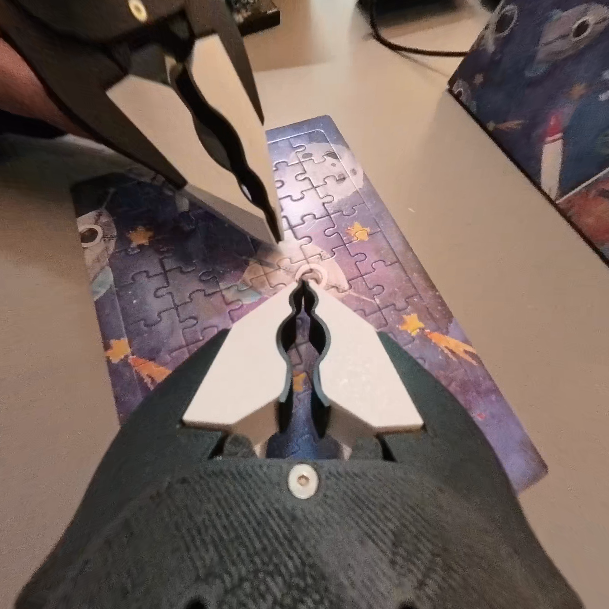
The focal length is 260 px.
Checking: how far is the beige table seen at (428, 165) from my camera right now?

Somewhere near 8.6 inches.

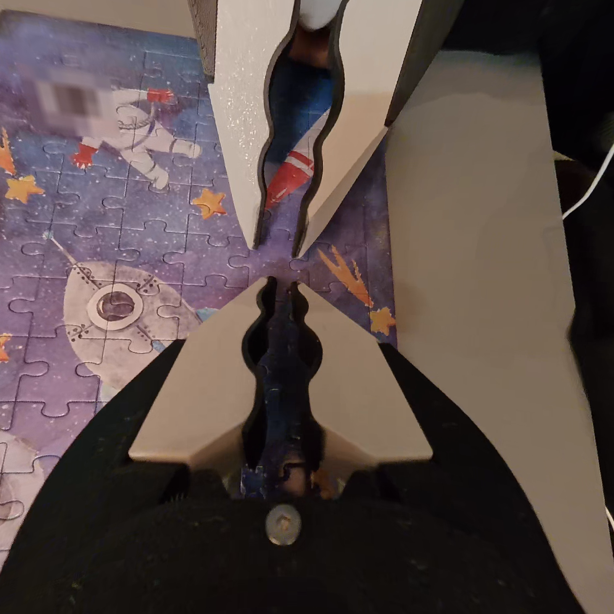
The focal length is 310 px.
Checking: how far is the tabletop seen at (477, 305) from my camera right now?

Somewhere near 6.9 inches.

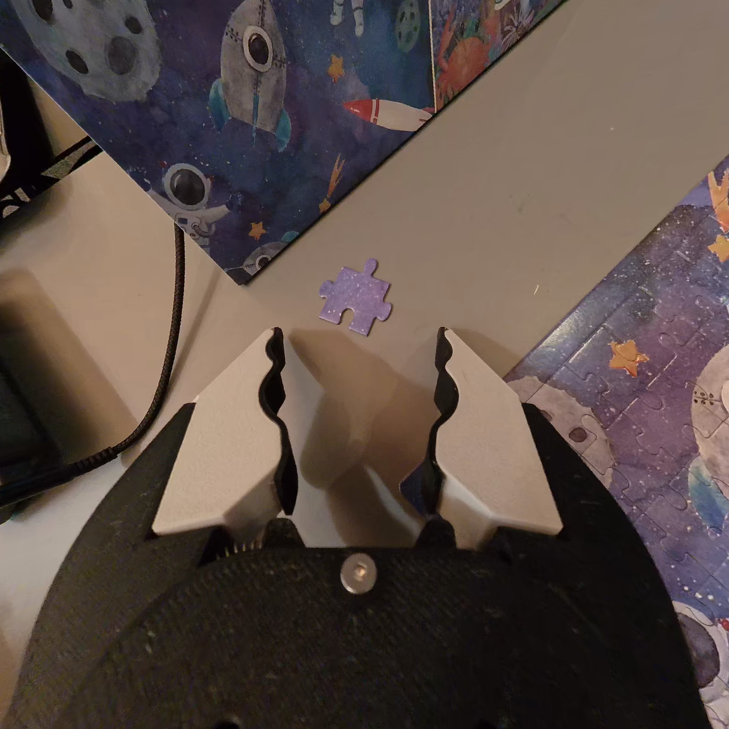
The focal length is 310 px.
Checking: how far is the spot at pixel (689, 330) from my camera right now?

Somewhere near 5.6 inches.

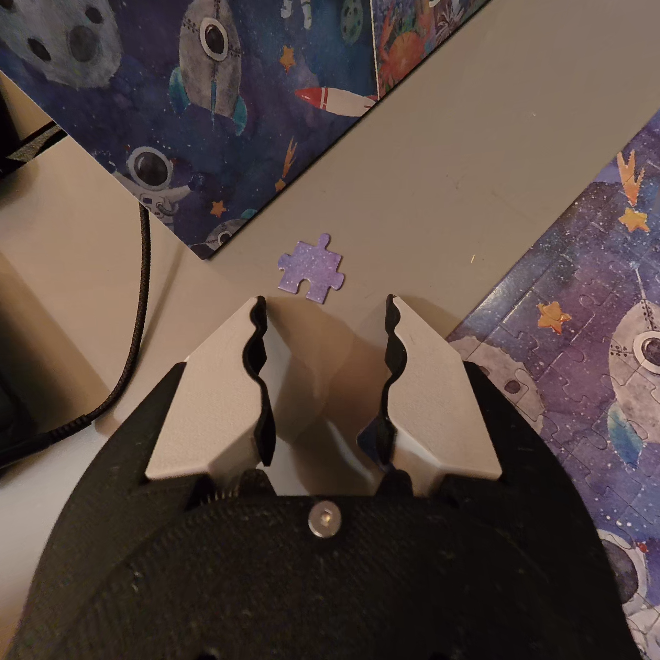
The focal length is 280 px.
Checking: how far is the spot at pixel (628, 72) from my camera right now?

Somewhere near 6.9 inches.

